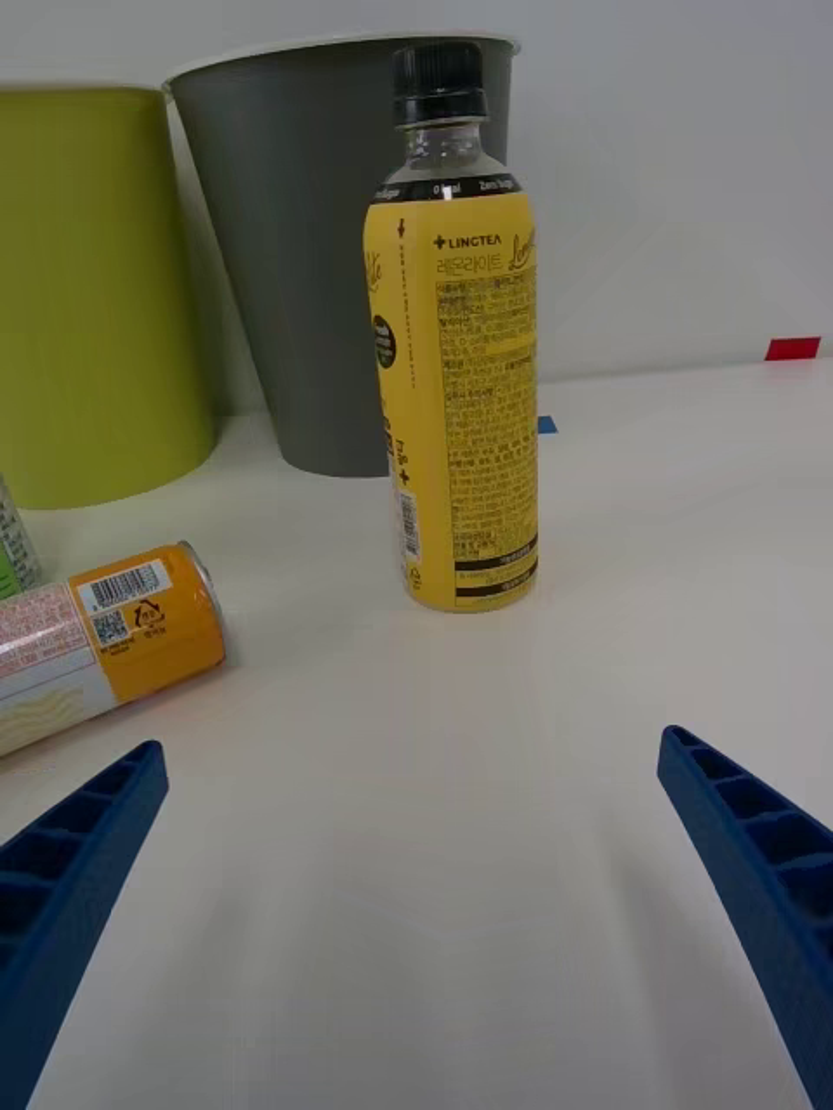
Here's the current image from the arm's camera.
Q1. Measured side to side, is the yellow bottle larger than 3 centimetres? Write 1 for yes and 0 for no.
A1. 1

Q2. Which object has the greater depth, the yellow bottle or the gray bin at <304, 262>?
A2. The gray bin.

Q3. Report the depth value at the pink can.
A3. Around 23.9 centimetres.

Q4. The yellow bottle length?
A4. Around 20.2 centimetres.

